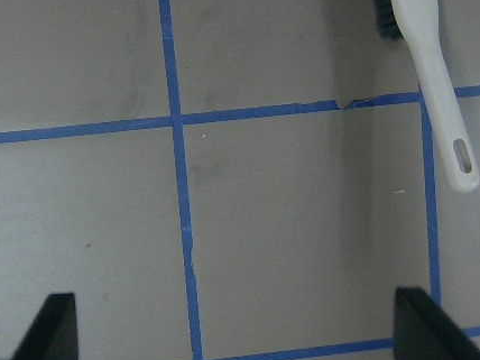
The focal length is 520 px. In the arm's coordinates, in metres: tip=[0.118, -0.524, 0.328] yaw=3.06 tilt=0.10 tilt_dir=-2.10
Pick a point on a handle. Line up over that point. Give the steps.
Handle: at (452, 140)
Going straight down, the gripper lands at: (193, 174)
Error right in the image ≈ 0.206 m
Error up in the image ≈ 0.033 m
Image right, in the arm's axes = (cos(yaw), sin(yaw)) = (cos(3.06), sin(3.06)) = (-0.997, 0.082)
Image up, in the arm's axes = (-sin(yaw), cos(yaw)) = (-0.082, -0.997)
Move = error right · image right + error up · image up = 0.206 · (-0.997, 0.082) + 0.033 · (-0.082, -0.997) = (-0.208, -0.016) m
Goal = tip + move = (0.118, -0.524) + (-0.208, -0.016) = (-0.090, -0.540) m
Length of the move = √((-0.208)² + (-0.016)²) = 0.209 m
Lined up to begin with (within 0.02 m)? 0.209 ≥ 0.02, so no
